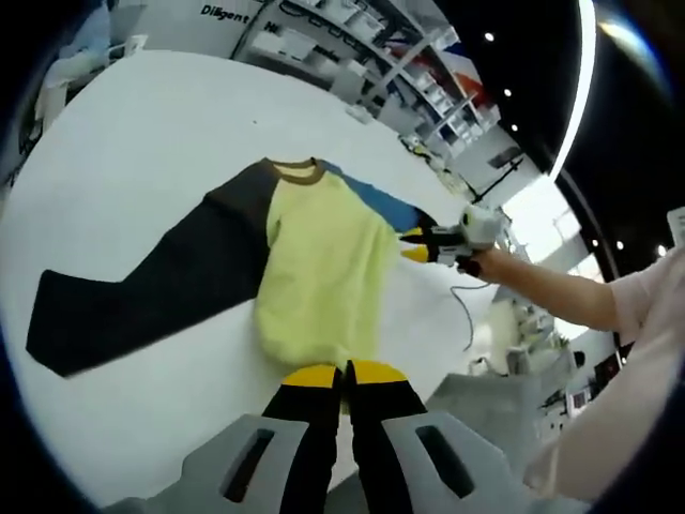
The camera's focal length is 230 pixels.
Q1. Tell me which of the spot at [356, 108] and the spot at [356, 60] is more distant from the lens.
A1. The spot at [356, 60].

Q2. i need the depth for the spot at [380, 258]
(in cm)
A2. 37.0 cm.

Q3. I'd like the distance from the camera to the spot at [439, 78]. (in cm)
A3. 271.4 cm.

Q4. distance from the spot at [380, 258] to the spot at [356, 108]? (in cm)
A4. 89.3 cm.

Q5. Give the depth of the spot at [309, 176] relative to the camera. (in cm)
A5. 38.2 cm.

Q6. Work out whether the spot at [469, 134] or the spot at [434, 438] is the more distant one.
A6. The spot at [469, 134].

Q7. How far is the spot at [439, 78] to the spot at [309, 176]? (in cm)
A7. 401.9 cm.

